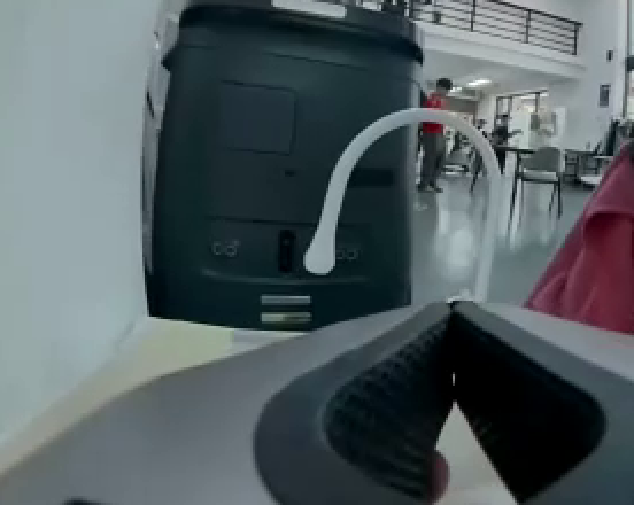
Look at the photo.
From the camera's point of view, is the red towel near column 632, row 251 or the point at column 403, row 99 farther away?
Answer:
The point at column 403, row 99
From where the camera stands, is the point at column 619, row 102 or the point at column 221, row 244 closer?
Answer:
The point at column 221, row 244
ok so the point at column 536, row 12 and the point at column 557, row 219, which one is further away from the camera in this shot
Answer:
The point at column 536, row 12
